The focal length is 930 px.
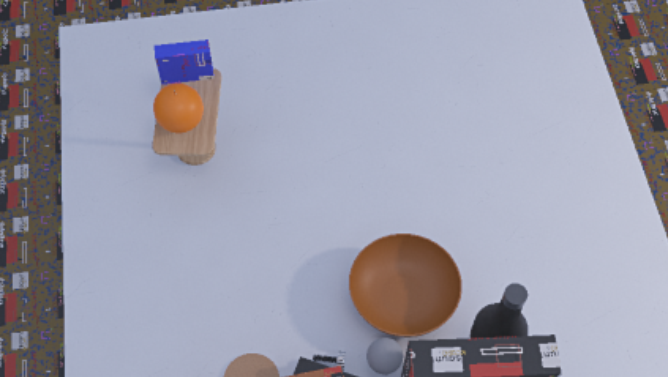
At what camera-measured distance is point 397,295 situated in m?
1.514

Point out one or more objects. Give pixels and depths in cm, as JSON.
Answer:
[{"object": "bowl", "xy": [405, 284], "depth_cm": 152.4}, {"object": "ball", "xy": [384, 355], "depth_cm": 140.7}]

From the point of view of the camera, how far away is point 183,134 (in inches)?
60.25

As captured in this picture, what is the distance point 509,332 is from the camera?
1.249 m

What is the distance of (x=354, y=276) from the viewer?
1499mm

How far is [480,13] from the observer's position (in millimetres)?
1827

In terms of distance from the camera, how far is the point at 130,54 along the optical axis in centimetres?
176.7

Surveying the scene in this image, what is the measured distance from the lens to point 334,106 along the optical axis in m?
1.711
